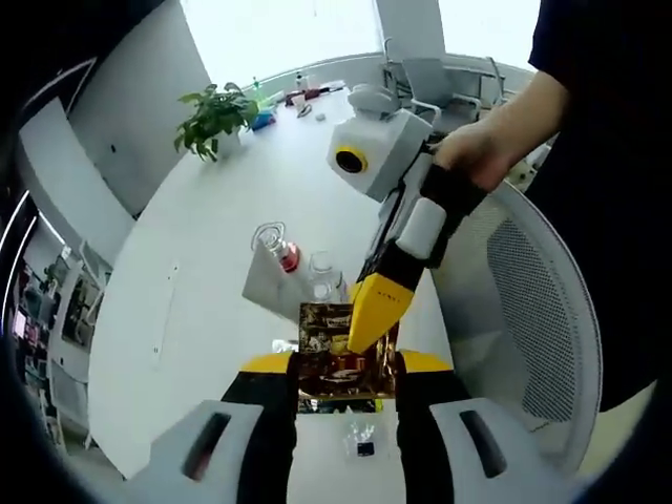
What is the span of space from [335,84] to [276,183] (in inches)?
48.54

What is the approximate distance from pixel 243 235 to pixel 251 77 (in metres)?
2.159

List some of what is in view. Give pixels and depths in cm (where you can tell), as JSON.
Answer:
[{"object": "dark brown printed sachet", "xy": [337, 347], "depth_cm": 12.5}, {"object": "potted plant", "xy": [215, 118], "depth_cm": 64.8}, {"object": "white mesh chair", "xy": [536, 315]}, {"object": "white tube", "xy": [266, 281], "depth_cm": 19.0}, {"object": "white table", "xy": [209, 315], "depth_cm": 37.7}, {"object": "clear cap", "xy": [281, 252]}]

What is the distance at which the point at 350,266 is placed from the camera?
1.252 feet

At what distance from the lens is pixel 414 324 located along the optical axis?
0.988ft

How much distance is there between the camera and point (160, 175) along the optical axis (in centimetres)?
209.4

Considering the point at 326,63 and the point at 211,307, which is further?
the point at 326,63

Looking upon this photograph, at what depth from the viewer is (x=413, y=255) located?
12.1 centimetres

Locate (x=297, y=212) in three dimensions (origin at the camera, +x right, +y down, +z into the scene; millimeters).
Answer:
(-96, -89, 489)

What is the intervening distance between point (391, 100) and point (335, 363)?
0.611 feet

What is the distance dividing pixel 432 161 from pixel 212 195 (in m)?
0.723

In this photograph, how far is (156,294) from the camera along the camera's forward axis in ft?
1.454

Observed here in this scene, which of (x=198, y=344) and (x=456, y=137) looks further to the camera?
(x=198, y=344)

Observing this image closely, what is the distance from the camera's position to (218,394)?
0.281 metres

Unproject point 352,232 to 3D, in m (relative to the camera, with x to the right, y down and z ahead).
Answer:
(0.023, -0.038, 0.425)

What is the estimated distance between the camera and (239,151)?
2.698 ft

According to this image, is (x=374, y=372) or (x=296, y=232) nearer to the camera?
(x=374, y=372)

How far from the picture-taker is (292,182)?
1.874ft
